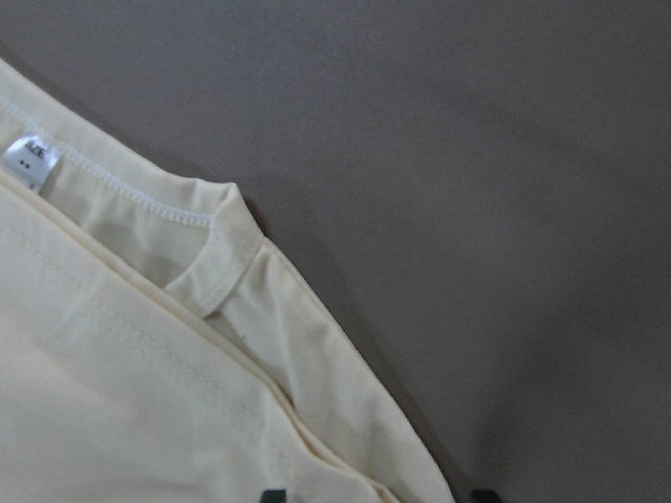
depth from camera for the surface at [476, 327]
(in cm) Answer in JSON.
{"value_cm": 15.6}

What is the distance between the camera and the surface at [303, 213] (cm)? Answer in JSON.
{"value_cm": 16.8}

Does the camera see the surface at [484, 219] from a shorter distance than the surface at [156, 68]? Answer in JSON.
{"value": true}

